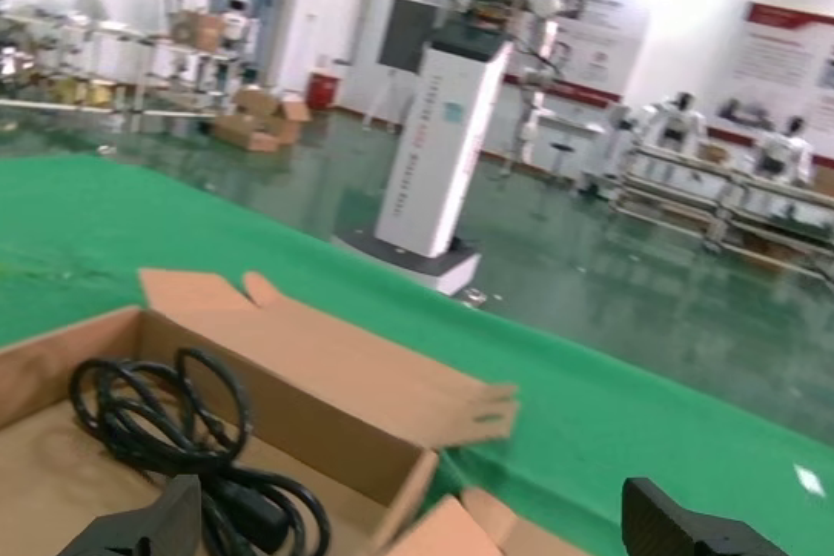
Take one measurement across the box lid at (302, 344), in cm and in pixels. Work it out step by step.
Actual size ≈ 31.1 cm
Endpoints: (140, 274), (508, 434)
Apparent size = √((508 − 140)² + (434 − 274)²) = 401 px
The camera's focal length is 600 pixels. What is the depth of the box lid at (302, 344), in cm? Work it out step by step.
Distance = focal length × actual size / apparent size = 600 × 31.1 / 401 = 46.5 cm
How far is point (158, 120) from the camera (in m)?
5.052
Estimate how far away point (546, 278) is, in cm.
366.0
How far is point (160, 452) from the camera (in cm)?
34.6
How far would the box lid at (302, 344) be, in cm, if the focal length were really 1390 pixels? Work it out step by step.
Distance = focal length × actual size / apparent size = 1390 × 31.1 / 401 = 107.8 cm
